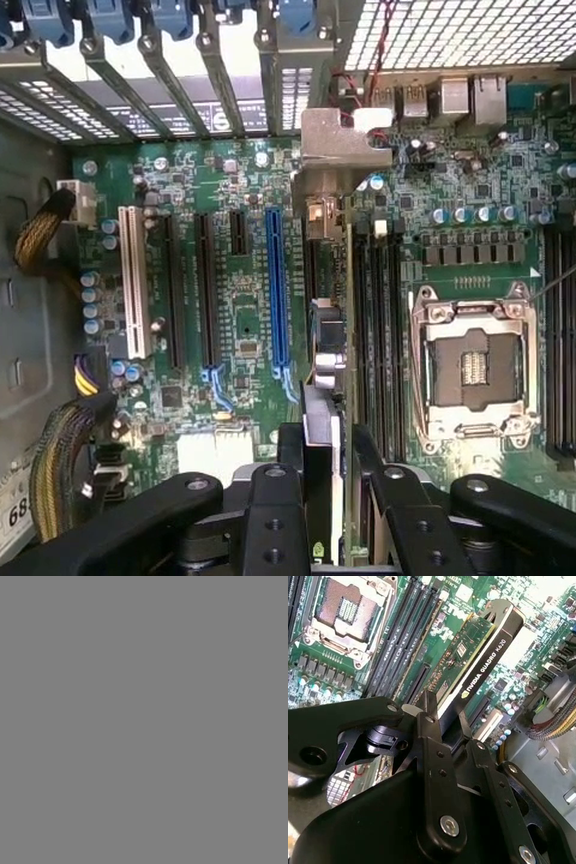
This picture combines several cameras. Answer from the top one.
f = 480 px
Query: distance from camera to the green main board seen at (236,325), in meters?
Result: Somewhere near 0.279 m.
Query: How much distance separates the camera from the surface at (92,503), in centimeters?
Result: That's 25.7 cm.
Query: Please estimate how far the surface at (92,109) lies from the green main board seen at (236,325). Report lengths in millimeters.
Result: About 135 mm, straight-line.
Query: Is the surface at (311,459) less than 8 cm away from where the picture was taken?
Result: no
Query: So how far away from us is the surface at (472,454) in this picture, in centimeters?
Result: About 28.5 cm.
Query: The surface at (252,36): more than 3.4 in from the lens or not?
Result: yes
